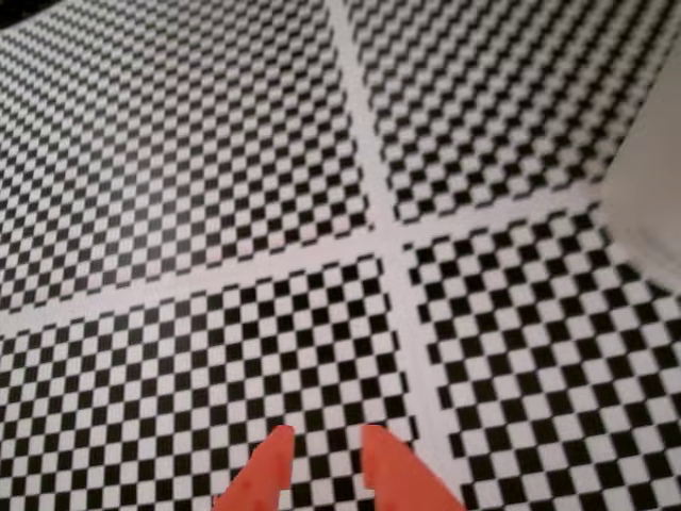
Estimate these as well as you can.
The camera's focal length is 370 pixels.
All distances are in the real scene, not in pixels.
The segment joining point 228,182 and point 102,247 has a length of 0.058 m.
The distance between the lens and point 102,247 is 0.153 m.
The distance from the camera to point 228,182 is 0.153 m.
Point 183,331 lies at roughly 0.139 m from the camera.
